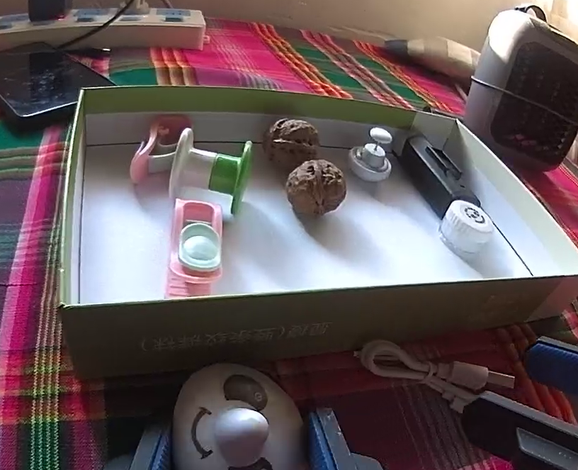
Measured point to point, the green-and-white spool located at (214, 169) and the power strip located at (79, 30) are 0.27 m apart.
The camera sees the pink case located at (197, 250) at a depth of 0.14 m.
Relative to the camera, the phone located at (40, 80) sits at a depth of 0.26 m.
